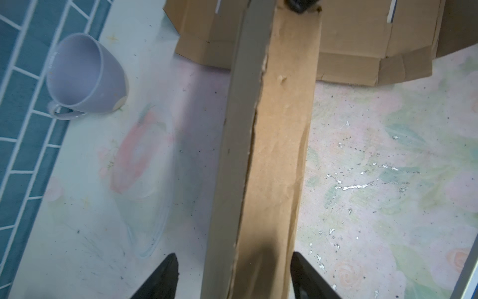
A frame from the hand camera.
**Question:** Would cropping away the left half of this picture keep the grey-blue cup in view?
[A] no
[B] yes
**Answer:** A

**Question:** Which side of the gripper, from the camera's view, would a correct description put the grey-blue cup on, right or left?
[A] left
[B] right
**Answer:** A

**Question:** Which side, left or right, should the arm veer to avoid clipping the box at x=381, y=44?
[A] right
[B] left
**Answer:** B

